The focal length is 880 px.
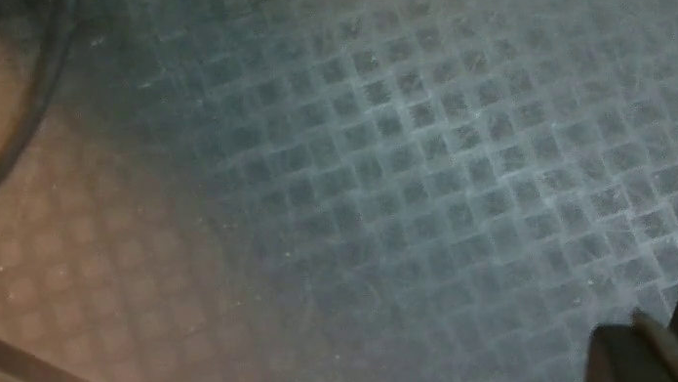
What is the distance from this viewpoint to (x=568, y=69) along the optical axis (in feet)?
0.887

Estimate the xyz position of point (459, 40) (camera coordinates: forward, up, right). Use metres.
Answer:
(0.272, 0.047, 0.037)

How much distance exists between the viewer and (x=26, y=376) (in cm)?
25.9

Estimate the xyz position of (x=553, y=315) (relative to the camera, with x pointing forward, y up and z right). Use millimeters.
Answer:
(260, -36, 63)

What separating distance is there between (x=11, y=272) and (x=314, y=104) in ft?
0.331

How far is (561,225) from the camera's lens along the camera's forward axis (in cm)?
26.4

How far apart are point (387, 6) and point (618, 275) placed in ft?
0.352

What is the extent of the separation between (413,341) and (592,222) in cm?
6.5

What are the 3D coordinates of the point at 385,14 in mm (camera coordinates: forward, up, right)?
(273, 55, 15)

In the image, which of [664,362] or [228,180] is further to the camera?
[228,180]

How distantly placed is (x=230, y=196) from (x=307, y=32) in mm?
56

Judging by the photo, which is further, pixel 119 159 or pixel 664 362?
pixel 119 159

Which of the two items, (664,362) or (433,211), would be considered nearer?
(664,362)

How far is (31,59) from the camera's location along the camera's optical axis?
270 millimetres

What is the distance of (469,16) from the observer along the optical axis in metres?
0.273

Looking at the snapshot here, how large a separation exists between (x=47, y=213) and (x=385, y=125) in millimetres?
103

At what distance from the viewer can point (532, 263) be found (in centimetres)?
26.2

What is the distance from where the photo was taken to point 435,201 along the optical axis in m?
0.265

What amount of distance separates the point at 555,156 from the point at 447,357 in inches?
2.69

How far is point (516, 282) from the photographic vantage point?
0.858 ft

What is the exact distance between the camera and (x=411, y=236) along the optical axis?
263mm
